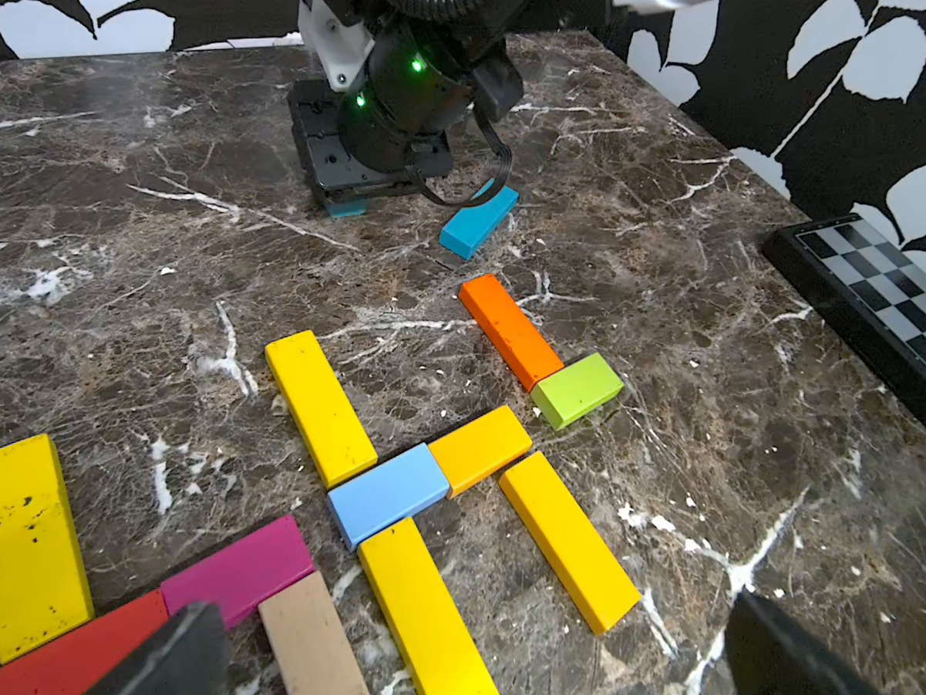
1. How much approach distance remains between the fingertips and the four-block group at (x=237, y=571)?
around 4.0 in
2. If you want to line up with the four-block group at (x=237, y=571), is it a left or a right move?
left
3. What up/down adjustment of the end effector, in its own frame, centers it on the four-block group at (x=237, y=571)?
down by 4.5 in
